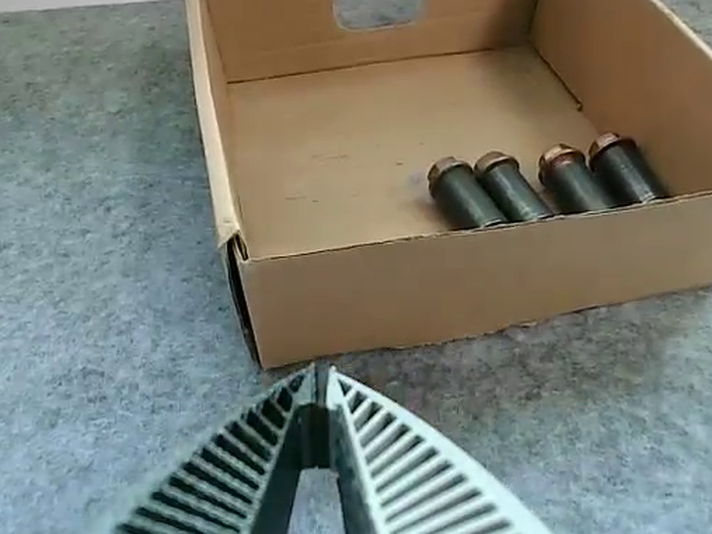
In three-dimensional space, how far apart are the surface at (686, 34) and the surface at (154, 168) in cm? ~22.0 centimeters
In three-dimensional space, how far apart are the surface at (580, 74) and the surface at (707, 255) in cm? ~12.1 centimeters
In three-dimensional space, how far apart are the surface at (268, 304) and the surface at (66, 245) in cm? ~12.0 centimeters
